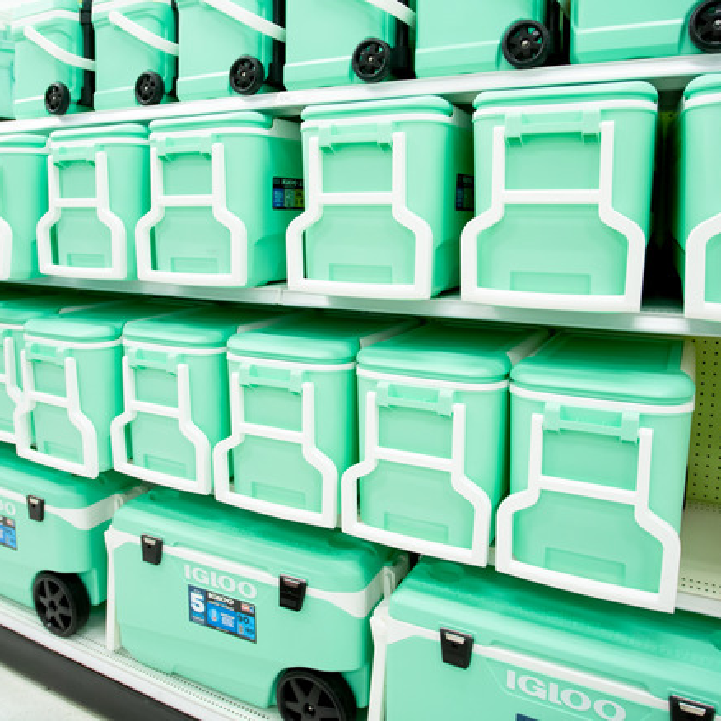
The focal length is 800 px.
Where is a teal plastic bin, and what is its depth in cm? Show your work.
Location: (246, 601)
Edges: (107, 548), (371, 647)
Span in the image = √((371 - 107)² + (647 - 548)²) = 282 px
Actual span ≈ 61.1 cm
Depth = focal length · actual span / span in the image = 800 · 61.1 / 282 = 173.3 cm
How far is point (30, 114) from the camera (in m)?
1.962
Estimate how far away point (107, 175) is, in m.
1.741
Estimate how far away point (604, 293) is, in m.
1.308
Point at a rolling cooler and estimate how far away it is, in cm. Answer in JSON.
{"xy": [23, 529], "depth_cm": 207.2}
